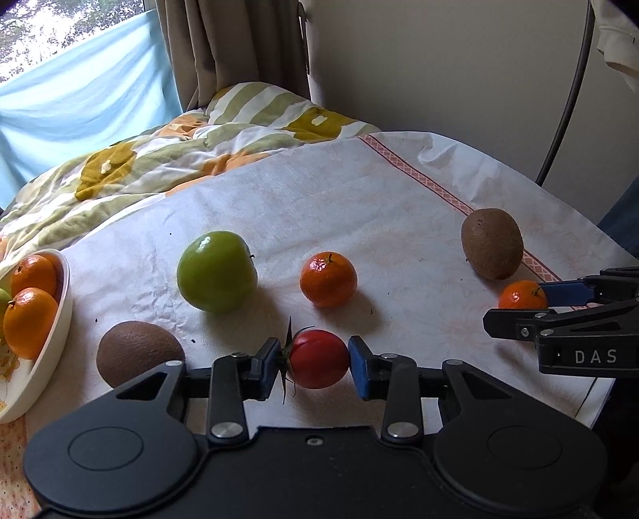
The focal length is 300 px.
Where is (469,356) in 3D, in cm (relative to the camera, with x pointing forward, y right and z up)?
(17.1, 10.1, -5.2)

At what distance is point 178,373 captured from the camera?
88 mm

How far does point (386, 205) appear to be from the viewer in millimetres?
279

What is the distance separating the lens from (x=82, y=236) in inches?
23.34

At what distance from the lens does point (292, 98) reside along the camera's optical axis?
923mm

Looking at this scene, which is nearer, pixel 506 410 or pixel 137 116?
pixel 506 410

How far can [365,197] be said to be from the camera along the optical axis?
288 millimetres

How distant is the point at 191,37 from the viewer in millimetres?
791

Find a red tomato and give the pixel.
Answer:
[318, 358]

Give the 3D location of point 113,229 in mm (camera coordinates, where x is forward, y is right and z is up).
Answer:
(284, -232, 55)

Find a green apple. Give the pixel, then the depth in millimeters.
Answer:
(217, 276), 179 millimeters

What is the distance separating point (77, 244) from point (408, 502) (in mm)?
395

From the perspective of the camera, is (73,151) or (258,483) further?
(73,151)

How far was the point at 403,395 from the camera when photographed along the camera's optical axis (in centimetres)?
7.7

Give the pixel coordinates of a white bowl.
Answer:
(44, 359)

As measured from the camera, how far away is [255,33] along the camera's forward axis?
3.145 feet

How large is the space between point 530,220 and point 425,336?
0.538ft

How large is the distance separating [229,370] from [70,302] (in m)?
0.20

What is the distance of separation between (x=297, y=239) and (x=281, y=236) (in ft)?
0.05

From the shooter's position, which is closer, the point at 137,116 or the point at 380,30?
the point at 380,30

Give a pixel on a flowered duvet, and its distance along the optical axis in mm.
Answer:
(180, 160), 702 mm
